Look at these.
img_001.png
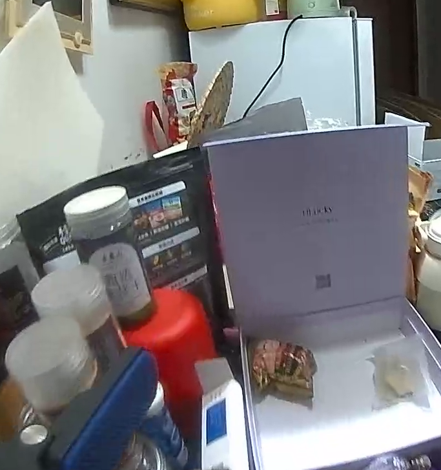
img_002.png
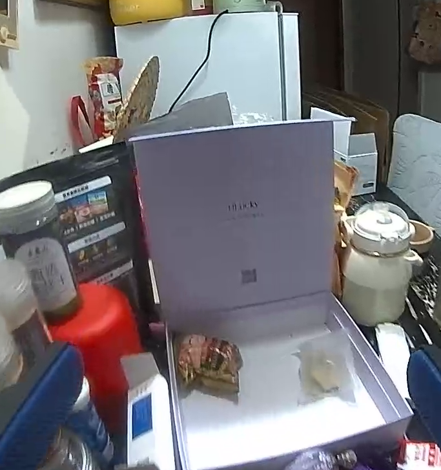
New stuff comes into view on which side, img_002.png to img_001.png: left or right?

left

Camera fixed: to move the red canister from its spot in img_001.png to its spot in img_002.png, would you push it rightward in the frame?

no

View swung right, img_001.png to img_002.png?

yes

